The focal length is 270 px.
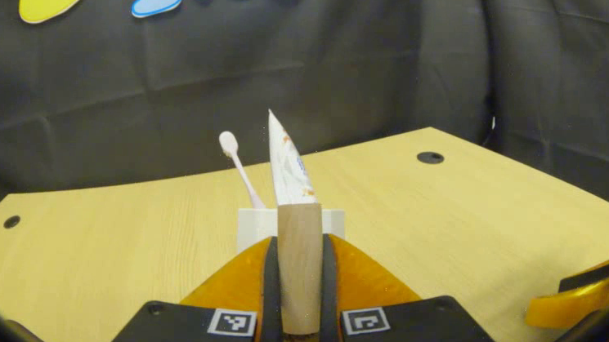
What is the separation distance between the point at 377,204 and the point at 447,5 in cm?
64.1

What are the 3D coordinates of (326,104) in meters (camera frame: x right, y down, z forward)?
(0.050, -0.168, 0.564)

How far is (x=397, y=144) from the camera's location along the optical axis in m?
0.528

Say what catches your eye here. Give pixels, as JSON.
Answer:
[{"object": "white toothbrush", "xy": [239, 164]}, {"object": "toothpaste tube", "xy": [288, 164]}, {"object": "white cup", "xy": [253, 226]}]

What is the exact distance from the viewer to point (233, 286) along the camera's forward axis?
3.76 inches

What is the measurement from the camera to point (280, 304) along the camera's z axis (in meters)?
0.090

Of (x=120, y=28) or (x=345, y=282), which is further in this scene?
(x=120, y=28)

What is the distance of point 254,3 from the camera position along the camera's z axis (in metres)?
0.430

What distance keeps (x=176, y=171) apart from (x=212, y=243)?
1.003 feet

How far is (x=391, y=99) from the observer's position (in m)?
0.609

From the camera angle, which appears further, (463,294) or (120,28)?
(120,28)

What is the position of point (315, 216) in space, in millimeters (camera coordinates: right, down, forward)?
(5, 24, 120)

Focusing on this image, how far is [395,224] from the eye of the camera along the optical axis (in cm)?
30.5

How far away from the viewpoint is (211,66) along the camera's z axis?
47.9cm

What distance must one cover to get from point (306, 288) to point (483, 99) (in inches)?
32.86

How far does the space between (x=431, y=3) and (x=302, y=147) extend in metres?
0.554

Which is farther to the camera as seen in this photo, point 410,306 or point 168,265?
point 168,265

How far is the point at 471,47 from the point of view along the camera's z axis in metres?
0.564
